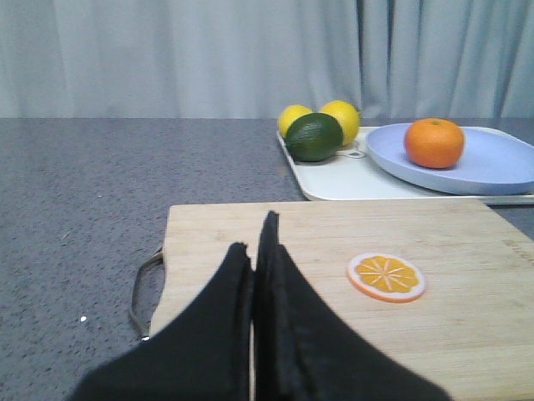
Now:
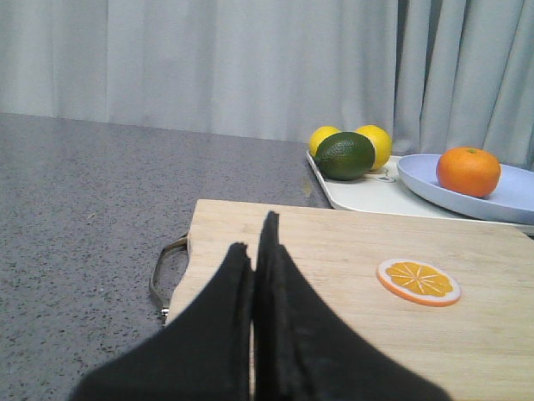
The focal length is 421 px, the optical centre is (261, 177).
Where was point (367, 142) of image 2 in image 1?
[333, 122]
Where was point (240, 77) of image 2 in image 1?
[204, 58]
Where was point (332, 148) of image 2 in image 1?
[300, 133]
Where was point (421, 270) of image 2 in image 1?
[389, 263]
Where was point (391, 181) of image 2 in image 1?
[362, 156]
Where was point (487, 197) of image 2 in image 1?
[454, 166]
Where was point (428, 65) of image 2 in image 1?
[393, 30]
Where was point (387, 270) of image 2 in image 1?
[356, 268]
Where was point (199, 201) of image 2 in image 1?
[172, 208]
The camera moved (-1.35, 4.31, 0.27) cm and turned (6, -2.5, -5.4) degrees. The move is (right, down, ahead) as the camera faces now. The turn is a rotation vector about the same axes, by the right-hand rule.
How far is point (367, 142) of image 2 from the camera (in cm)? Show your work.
In image 1: (333, 122)
Lens distortion: small
Without the rotation = (333, 122) rotated by (-6, 2.5, 5.4) degrees = (354, 174)
Shift in y = 174 − 142 = 32 px
Pixels from centre = 174 − 177 = -3 px
Depth = (focal length × move down − pixels from centre × move ahead) ÷ shift = (421 × 4.31 − (-3) × 0.27) ÷ 32 = (1814.51 − (-0.81)) ÷ 32 = 1815.32 ÷ 32 = 56.7 cm
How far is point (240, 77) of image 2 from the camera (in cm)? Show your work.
In image 1: (204, 58)
Lens distortion: small
Without the rotation = (204, 58) rotated by (-6, 2.5, 5.4) degrees = (233, 101)
Shift in y = 101 − 77 = 24 px
Pixels from centre = 101 − 177 = -76 px
Depth = (focal length × move down − pixels from centre × move ahead) ÷ shift = (421 × 4.31 − (-76) × 0.27) ÷ 24 = (1814.51 − (-20.52)) ÷ 24 = 1835.03 ÷ 24 = 76.5 cm
